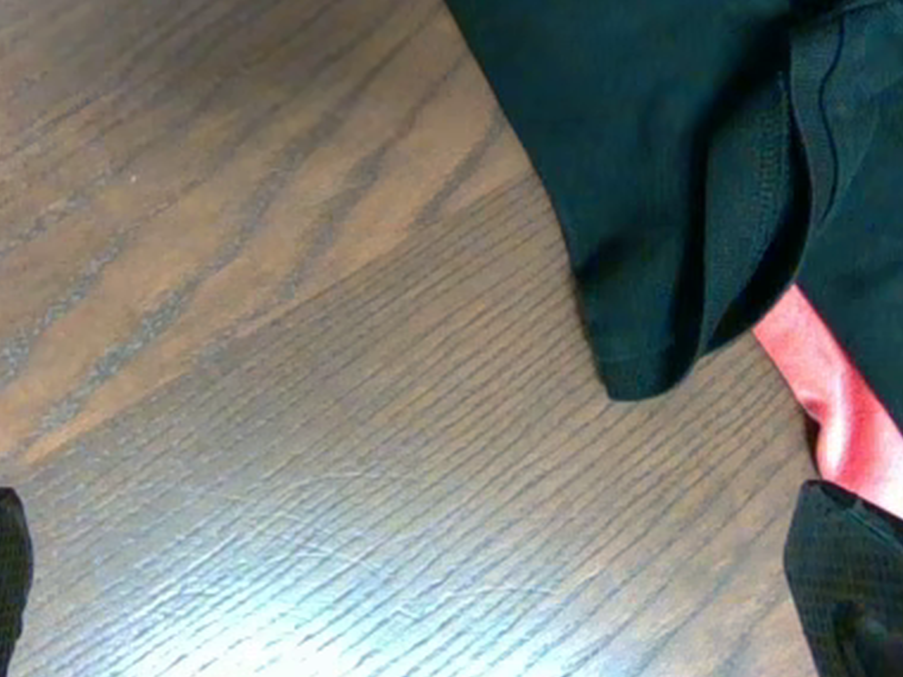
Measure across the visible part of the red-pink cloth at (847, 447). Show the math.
Real size ≈ 2.8 cm
Edges: (817, 467), (889, 420)
Size in pixels = √((889 − 817)² + (467 − 420)²) = 86 px
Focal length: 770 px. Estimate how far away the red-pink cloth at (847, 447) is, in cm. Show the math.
Distance from the camera = focal length × real size ÷ size in pixels = 770 × 2.8 ÷ 86 = 25.1 cm
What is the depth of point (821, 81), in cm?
23.5
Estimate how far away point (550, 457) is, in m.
0.246
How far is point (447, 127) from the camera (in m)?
0.252
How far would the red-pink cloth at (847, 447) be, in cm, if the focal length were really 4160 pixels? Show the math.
Distance from the camera = focal length × real size ÷ size in pixels = 4160 × 2.8 ÷ 86 = 135.4 cm
